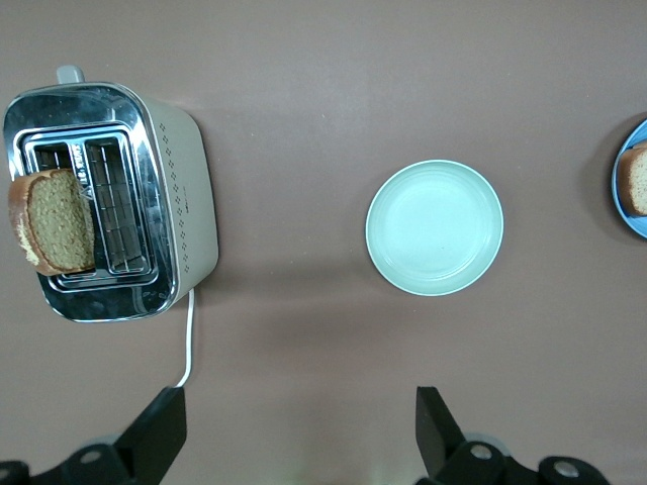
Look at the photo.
**Question:** so where's the bread slice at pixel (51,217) relative to the camera? x, y, z please, in cm, axes x right, y down, z forward.
**Answer:** (-27.1, -2.9, 38.1)

**Question:** Hey, could you tell me where the toaster sits relative to the gripper camera? Give me x, y, z in cm, with the axes defined as x right, y down, z forward.
**Answer:** (-19.6, -10.1, 39.2)

